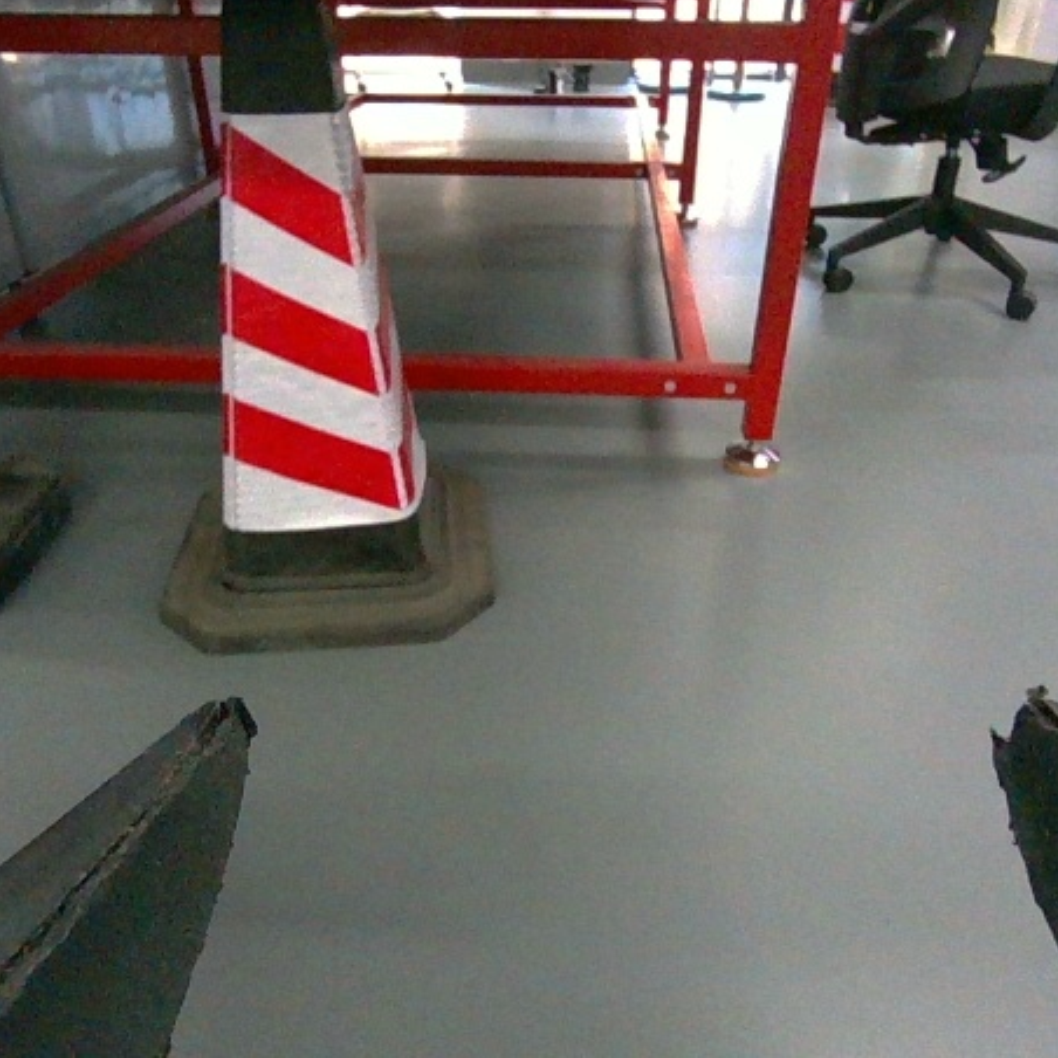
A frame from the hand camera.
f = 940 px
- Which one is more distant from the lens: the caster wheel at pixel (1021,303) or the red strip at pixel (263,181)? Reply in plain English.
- Between the caster wheel at pixel (1021,303) and the red strip at pixel (263,181), the object deeper in the scene is the caster wheel.
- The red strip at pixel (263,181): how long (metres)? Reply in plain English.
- In real life, the red strip at pixel (263,181) is about 0.13 m long.
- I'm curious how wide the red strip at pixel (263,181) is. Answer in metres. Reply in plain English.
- Edge to edge, the red strip at pixel (263,181) spans 0.05 m.
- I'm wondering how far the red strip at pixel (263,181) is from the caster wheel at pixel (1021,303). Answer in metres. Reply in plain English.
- Taking depth into account, the caster wheel at pixel (1021,303) and the red strip at pixel (263,181) are 1.57 m apart.
